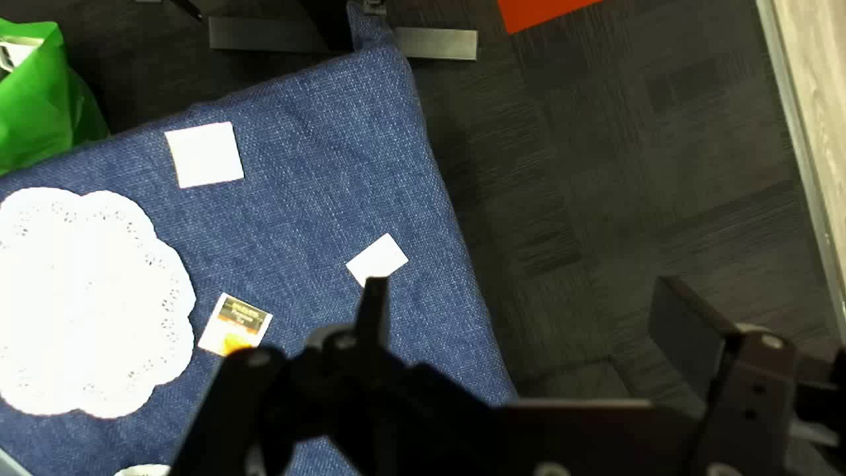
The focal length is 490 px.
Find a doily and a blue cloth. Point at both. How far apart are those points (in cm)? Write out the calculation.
Doily: pixel (95, 283), depth: about 50.0 cm
Blue cloth: pixel (266, 232), depth: about 51.0 cm
Difference in the image plane: about 18.0 cm
Depth difference = 51.0 - 50.0 = 1.0 cm
Distance = sqrt(difference in the image plane^2 + depth difference^2) = sqrt(18.0^2 + 1.0^2) = 18.0 cm
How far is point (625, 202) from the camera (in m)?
1.365
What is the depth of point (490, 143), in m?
1.317
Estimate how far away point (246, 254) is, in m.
0.512
